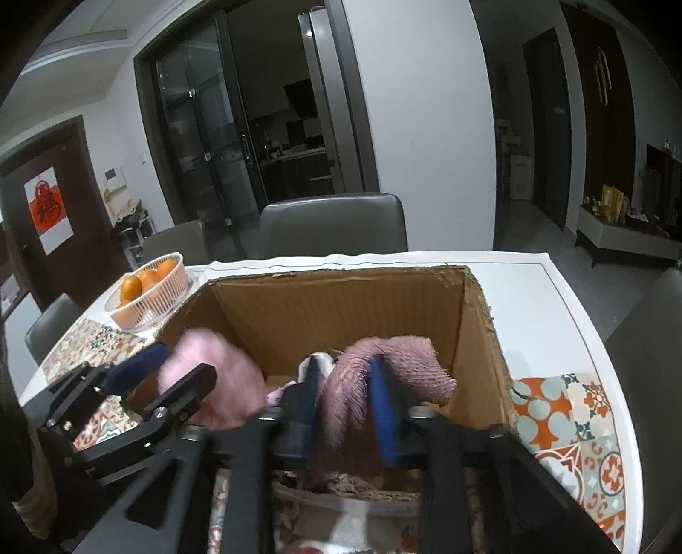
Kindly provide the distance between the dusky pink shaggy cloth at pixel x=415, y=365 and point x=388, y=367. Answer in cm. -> Close to 2.4 cm.
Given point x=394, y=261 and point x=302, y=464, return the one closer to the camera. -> The nearer one is point x=302, y=464.
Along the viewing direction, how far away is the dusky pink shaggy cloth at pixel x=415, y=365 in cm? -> I'd estimate 12.5 cm.
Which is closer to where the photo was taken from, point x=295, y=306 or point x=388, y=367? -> Point x=388, y=367.
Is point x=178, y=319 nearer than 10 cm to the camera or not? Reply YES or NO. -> NO
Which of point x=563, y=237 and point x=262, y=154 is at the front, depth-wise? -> Point x=563, y=237 is in front.
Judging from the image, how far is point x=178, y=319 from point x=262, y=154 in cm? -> About 382.0 cm apart.
